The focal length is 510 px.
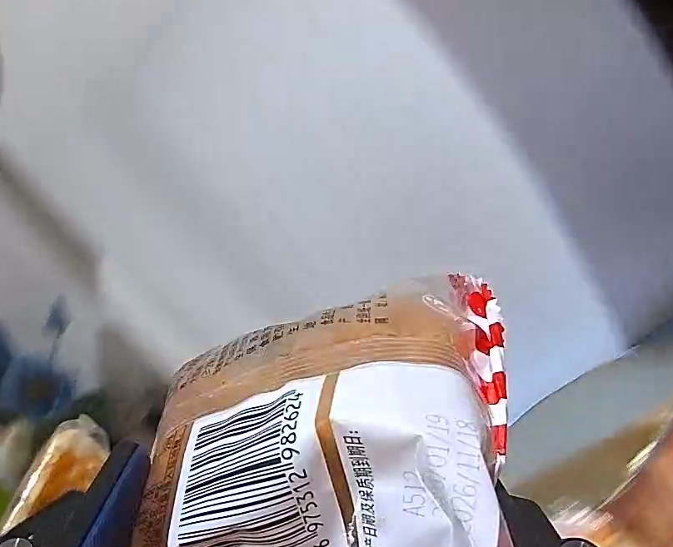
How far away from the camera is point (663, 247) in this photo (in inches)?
12.70

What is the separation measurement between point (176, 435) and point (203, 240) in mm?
279

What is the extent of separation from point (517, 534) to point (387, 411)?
0.105ft

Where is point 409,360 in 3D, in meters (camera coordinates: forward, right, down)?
(0.092, 0.013, 0.016)

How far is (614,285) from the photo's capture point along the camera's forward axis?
1.119 feet

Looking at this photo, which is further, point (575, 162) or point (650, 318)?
point (650, 318)

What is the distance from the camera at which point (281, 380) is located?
0.318 ft

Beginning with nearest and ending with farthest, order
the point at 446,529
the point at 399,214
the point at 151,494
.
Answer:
the point at 446,529 → the point at 151,494 → the point at 399,214

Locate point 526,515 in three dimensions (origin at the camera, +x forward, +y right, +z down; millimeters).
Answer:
(80, 35, 43)

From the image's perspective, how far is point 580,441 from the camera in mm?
263

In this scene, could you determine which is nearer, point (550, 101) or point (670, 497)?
point (670, 497)

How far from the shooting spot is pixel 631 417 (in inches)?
9.89

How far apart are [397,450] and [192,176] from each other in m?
0.308

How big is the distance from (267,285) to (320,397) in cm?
29.2

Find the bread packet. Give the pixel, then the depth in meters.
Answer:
[336,475], 0.079 meters

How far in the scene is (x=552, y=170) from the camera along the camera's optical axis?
0.315 m

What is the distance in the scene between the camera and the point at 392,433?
0.263 feet

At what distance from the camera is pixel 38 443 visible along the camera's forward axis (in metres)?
0.390
